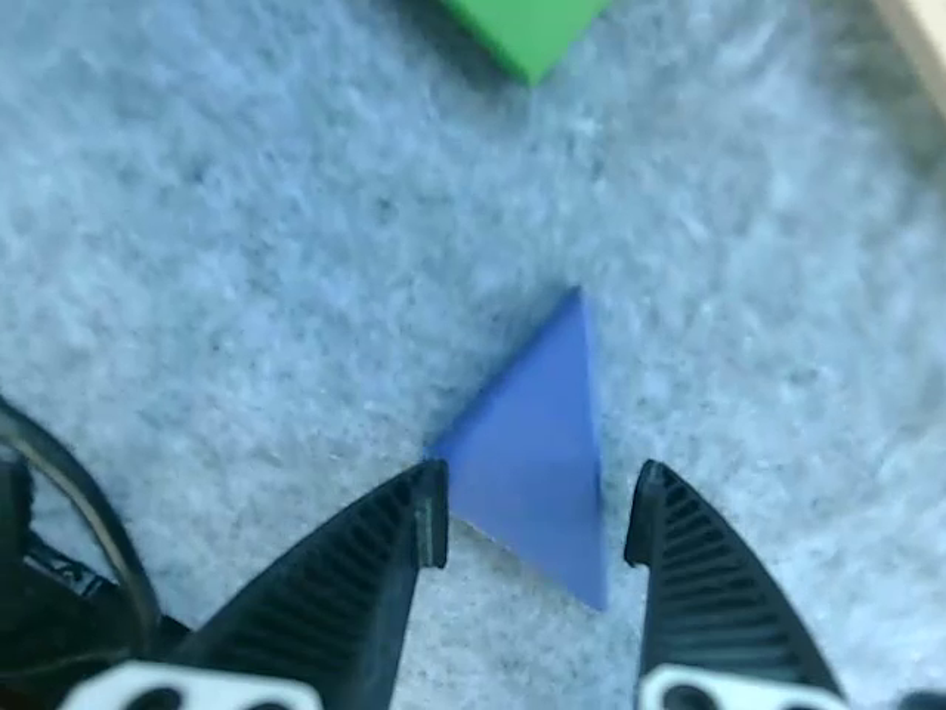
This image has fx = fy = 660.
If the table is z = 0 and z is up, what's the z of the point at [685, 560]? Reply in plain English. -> Its height is 0.033 m.
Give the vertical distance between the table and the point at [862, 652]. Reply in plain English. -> It's 0.000 m up.
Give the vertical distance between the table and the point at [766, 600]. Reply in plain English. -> Its height is 0.040 m.
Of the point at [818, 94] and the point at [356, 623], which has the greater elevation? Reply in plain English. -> It's the point at [356, 623].
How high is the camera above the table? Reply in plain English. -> The camera is at 0.110 m.
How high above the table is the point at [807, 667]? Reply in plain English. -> Its height is 0.051 m.
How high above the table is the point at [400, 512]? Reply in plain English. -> It's 0.022 m up.
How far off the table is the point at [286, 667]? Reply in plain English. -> Its height is 0.052 m.
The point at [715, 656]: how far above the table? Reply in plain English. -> It's 0.049 m up.
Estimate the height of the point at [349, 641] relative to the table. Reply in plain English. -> Its height is 0.048 m.
